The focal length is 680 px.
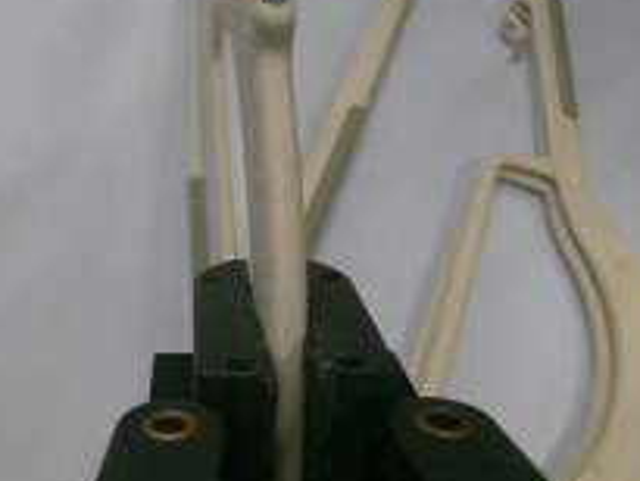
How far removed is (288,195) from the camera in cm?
9.2

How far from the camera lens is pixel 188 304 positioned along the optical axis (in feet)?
0.696

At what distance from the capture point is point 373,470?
7.5cm

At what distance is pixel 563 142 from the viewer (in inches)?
10.50

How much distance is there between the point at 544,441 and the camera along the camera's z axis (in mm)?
205

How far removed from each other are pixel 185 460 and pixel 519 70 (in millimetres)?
260

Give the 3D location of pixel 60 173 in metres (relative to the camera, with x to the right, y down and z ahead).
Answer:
(-0.093, -0.025, 0.234)

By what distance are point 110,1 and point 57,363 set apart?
170mm

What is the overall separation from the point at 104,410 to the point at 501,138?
17.4cm

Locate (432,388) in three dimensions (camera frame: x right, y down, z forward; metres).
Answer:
(0.032, 0.044, 0.207)

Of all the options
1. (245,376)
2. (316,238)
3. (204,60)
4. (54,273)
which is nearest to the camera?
(245,376)

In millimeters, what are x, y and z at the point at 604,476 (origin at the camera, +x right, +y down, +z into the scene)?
(76, 65, 199)

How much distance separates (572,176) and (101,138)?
169 millimetres

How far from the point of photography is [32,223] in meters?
0.220

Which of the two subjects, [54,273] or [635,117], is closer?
[54,273]

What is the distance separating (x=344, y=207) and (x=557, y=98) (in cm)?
9.7

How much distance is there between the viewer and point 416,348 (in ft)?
0.706

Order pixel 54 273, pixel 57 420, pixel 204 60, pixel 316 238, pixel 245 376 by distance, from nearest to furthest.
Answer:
pixel 245 376 < pixel 57 420 < pixel 54 273 < pixel 316 238 < pixel 204 60

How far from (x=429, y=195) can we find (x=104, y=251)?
0.377ft

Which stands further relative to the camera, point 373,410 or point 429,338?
point 429,338

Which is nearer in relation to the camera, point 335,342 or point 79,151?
point 335,342

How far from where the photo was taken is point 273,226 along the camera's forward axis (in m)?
0.090

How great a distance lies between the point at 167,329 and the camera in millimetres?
206
